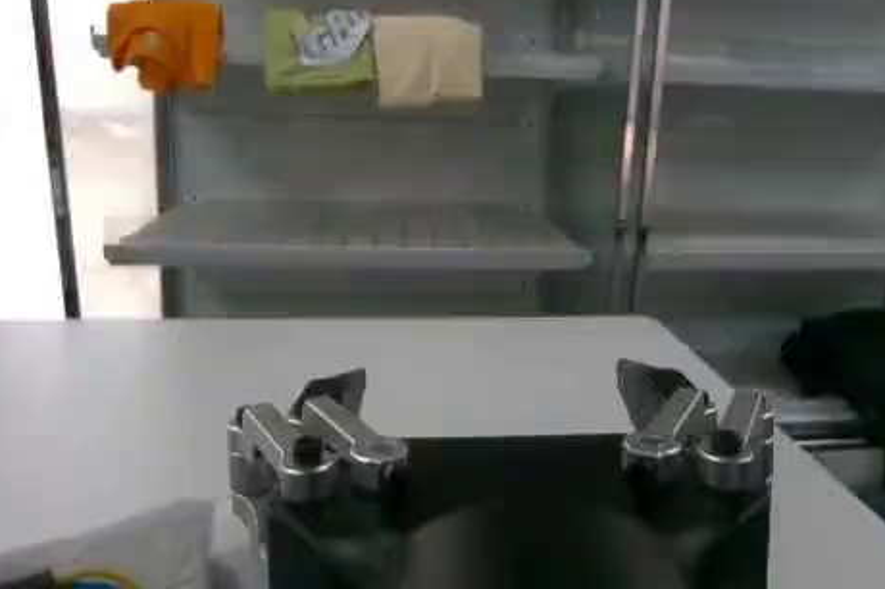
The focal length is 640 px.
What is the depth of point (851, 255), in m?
1.349
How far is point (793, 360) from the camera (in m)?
1.515
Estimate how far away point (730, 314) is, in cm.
170.5
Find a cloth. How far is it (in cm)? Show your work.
Position in the image: (168, 31)
Endpoints: (110, 45), (222, 45)
Size in pixels = 222 - 110 = 112 px
Actual size ≈ 18.3 cm
Depth = focal length × actual size / size in pixels = 640 × 18.3 / 112 = 104.6 cm
